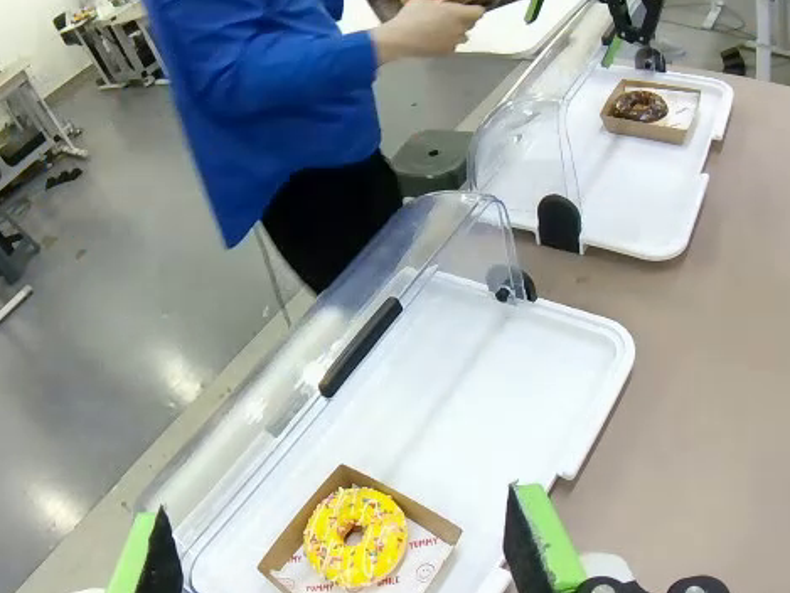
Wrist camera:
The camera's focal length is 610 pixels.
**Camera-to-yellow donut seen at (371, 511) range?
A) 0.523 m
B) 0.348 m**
A

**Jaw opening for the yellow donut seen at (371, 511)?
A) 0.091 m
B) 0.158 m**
A

